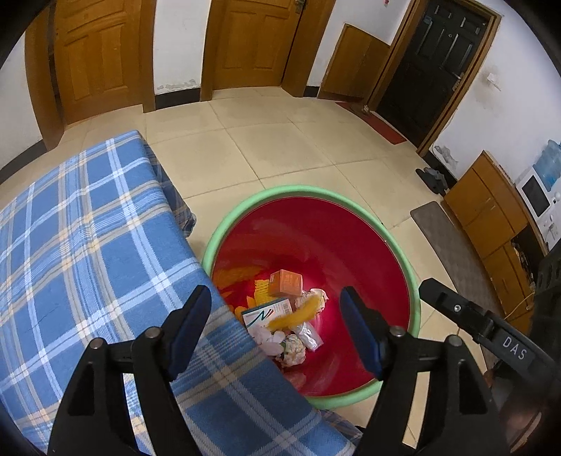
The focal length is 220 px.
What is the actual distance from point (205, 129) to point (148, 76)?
2.087 feet

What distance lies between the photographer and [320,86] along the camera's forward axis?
1.774 meters

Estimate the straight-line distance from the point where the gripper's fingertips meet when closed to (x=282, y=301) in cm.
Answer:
25.6

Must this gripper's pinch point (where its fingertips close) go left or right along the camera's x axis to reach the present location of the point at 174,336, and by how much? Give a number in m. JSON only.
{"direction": "left", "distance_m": 0.040}

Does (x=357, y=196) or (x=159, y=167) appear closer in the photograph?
(x=159, y=167)

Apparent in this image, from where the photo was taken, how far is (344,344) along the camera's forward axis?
1.065 ft

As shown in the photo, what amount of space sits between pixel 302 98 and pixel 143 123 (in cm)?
142.0

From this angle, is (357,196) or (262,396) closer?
(262,396)

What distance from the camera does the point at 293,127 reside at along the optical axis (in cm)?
139.5

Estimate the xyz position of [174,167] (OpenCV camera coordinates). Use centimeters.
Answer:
(-51.5, -32.0, 95.5)

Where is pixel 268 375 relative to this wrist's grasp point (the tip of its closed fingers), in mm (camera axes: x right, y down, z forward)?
(-6, 66, -3)

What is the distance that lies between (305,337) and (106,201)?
380 mm

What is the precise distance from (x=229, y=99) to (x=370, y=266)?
1695mm

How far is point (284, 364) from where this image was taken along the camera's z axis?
33.1 centimetres

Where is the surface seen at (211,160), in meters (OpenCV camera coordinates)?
(-0.344, -0.366, 1.031)

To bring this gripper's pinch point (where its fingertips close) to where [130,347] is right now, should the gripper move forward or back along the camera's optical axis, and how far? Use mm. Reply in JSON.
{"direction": "back", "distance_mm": 70}

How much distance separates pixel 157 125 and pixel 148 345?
1.499 m

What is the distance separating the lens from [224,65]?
4.518ft

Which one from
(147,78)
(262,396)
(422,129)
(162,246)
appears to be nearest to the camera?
(262,396)

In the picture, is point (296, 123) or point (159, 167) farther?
point (296, 123)

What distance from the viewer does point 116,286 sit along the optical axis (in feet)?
0.441

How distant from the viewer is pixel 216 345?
5.21 inches

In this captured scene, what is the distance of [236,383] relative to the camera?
0.394 feet

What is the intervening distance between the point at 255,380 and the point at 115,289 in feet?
0.422

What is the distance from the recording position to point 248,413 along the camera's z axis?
108mm

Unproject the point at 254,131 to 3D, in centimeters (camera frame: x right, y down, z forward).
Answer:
(-14.9, -64.0, 126.3)

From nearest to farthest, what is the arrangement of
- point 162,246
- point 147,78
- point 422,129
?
1. point 162,246
2. point 147,78
3. point 422,129
